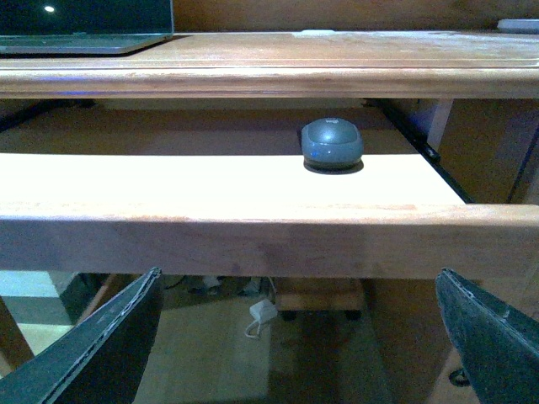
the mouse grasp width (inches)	2.2
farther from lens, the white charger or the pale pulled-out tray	white charger
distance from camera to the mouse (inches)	11.3
